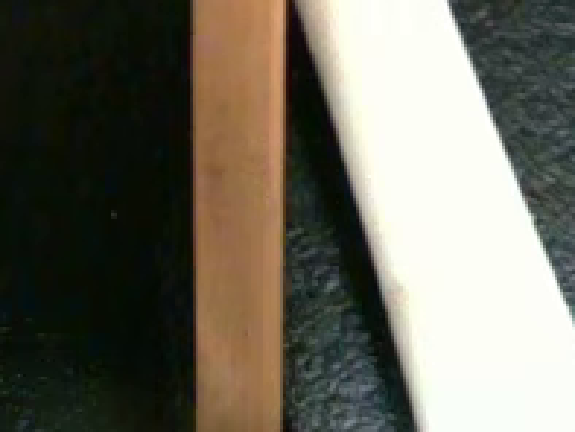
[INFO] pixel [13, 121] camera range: 0.091 meters
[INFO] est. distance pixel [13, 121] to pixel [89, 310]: 0.020 meters
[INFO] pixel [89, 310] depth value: 0.095 meters
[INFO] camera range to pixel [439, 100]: 0.092 meters
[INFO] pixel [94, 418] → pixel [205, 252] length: 0.025 meters
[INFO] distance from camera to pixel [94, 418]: 0.097 meters
